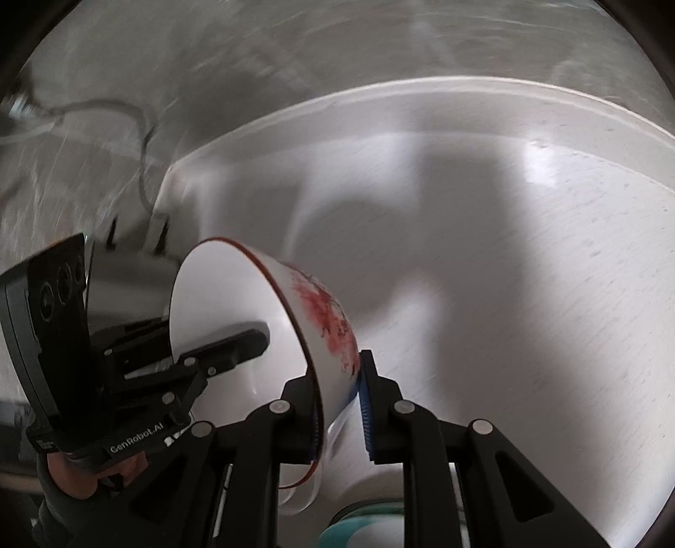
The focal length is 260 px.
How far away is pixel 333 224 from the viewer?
27.2 cm

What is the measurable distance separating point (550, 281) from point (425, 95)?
0.683ft

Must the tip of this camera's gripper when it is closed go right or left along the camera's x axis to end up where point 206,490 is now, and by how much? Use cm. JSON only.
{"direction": "left", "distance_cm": 3.6}

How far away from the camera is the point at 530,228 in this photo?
0.561 feet

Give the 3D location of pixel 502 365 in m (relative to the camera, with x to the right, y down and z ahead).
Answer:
(0.132, 0.059, 0.173)

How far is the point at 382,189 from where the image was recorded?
9.66 inches

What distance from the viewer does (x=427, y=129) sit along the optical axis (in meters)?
0.226

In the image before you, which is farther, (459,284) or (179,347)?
(459,284)

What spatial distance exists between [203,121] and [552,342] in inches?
20.73

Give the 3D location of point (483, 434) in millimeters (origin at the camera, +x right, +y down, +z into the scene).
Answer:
(43, 43, 60)

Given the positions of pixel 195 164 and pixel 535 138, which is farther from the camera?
pixel 195 164

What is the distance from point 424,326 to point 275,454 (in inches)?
6.98

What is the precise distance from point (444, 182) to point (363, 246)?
0.102 m

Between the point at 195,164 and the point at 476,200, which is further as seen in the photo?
the point at 195,164

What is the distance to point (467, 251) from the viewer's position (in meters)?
0.199

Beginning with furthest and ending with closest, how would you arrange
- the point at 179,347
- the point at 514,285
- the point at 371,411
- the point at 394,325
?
the point at 394,325
the point at 514,285
the point at 179,347
the point at 371,411

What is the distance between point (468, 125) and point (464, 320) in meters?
0.199

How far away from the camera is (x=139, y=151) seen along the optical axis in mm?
411

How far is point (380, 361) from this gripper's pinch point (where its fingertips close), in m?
0.110

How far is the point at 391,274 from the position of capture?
233mm

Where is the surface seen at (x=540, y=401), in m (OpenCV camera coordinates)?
(0.165, 0.089, 0.150)

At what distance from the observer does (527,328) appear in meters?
0.166

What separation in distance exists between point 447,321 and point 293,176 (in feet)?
0.850

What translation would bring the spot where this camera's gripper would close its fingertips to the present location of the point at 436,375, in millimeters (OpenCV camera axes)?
(81, 34, 72)

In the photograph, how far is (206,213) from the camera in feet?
1.442

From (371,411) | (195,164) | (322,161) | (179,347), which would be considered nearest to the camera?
(371,411)

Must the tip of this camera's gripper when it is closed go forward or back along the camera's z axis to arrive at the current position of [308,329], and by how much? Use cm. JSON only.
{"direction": "back", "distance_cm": 4.7}
